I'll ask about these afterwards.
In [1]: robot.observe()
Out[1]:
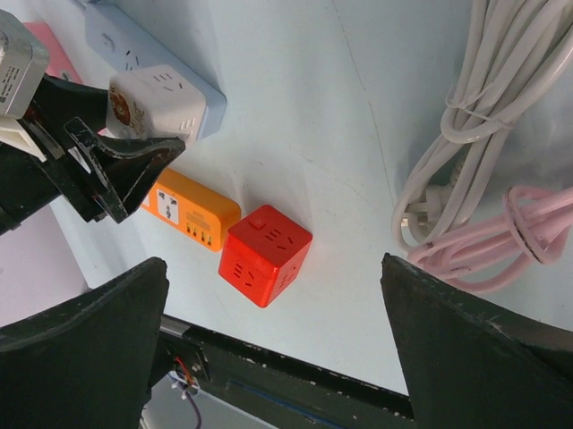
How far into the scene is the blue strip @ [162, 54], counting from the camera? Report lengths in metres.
0.353m

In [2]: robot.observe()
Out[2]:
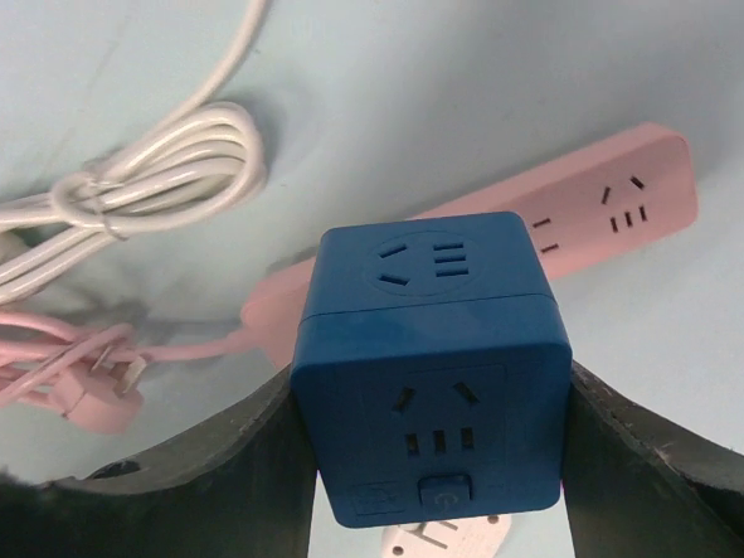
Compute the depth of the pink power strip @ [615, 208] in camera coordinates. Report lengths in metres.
0.227m

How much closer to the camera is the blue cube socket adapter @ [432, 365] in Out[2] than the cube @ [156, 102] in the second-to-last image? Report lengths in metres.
0.187m

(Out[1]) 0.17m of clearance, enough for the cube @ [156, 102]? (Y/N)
Y

